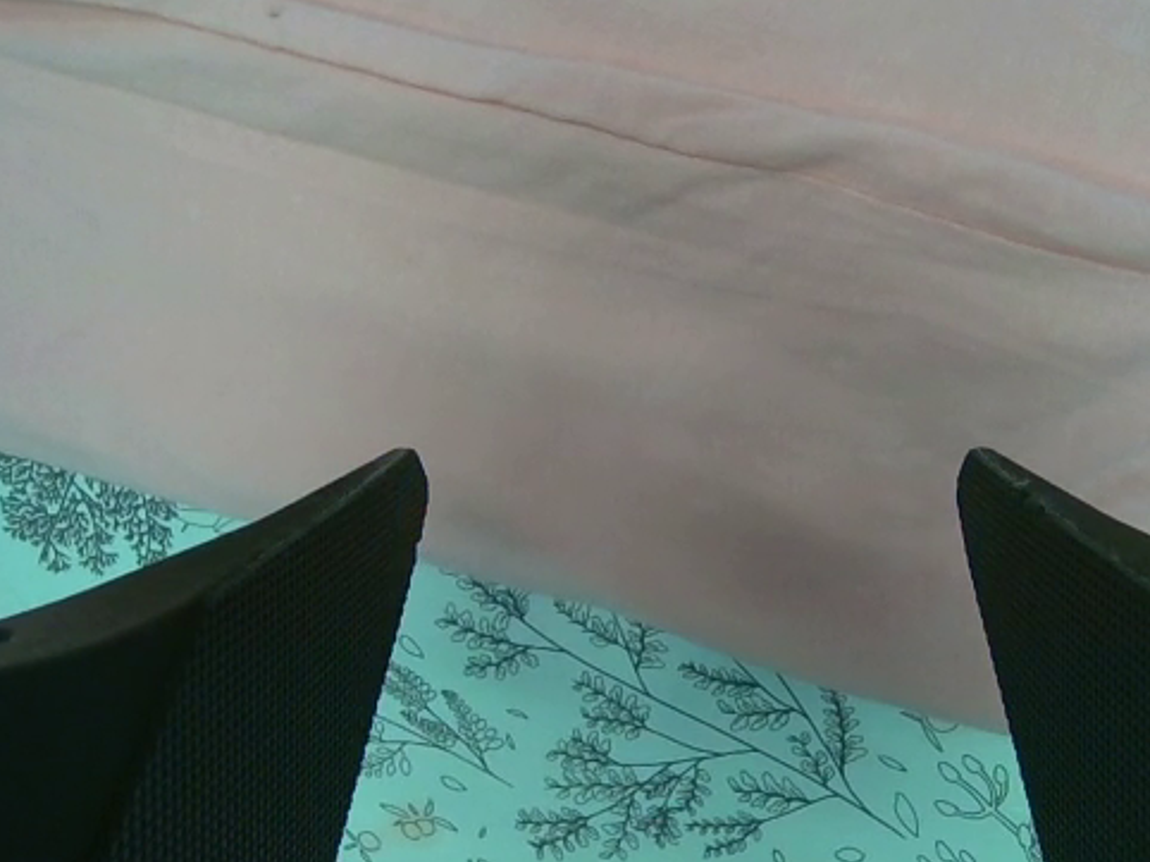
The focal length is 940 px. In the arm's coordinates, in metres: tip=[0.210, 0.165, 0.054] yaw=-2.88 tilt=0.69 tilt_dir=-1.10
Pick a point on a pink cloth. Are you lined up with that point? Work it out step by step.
Pink cloth: pixel (683, 151)
Where the gripper would land, going straight down: (727, 405)
Offset right in the image: about -0.008 m
Offset up in the image: about 0.050 m
Image right, in the arm's axes = (cos(yaw), sin(yaw)) = (cos(-2.88), sin(-2.88)) = (-0.966, -0.259)
Image up, in the arm's axes = (-sin(yaw), cos(yaw)) = (0.259, -0.966)
Move = offset right * image right + offset up * image up = -0.008 * (-0.966, -0.259) + 0.050 * (0.259, -0.966) = (0.021, -0.046) m
Target = tip + move = (0.210, 0.165) + (0.021, -0.046) = (0.231, 0.119) m
Distance to move = sqrt(0.021^2 + (-0.046)^2) = 0.051 m
Lined up (within 0.02 m)? 0.051 >= 0.02, so no
